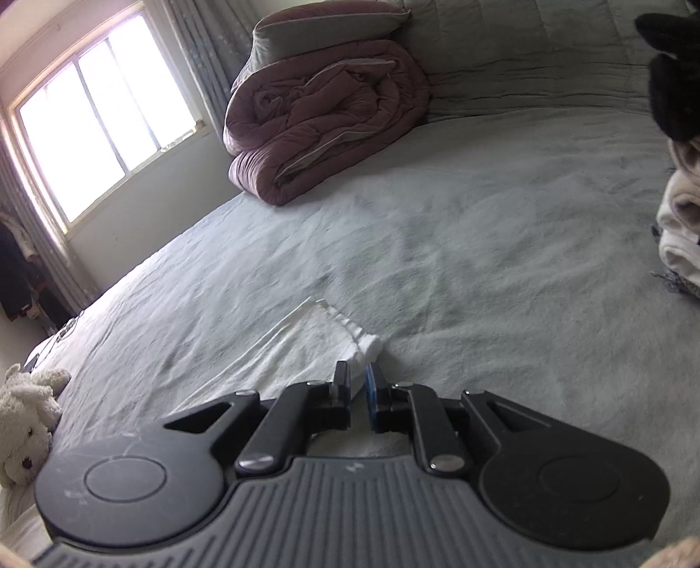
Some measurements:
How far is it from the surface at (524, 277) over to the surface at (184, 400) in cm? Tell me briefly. Looks like 27.4 cm.
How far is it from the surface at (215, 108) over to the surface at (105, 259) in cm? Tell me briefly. Looks like 134.9 cm.
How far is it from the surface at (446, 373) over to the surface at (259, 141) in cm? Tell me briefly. Looks like 67.4 cm.
